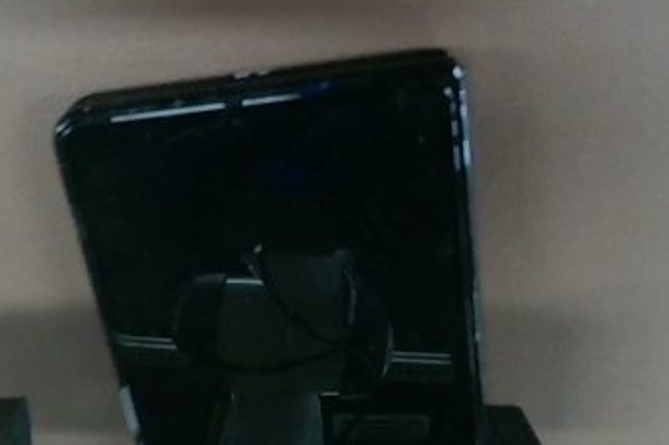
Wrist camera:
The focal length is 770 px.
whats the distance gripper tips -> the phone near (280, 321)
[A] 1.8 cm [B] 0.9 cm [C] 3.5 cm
C
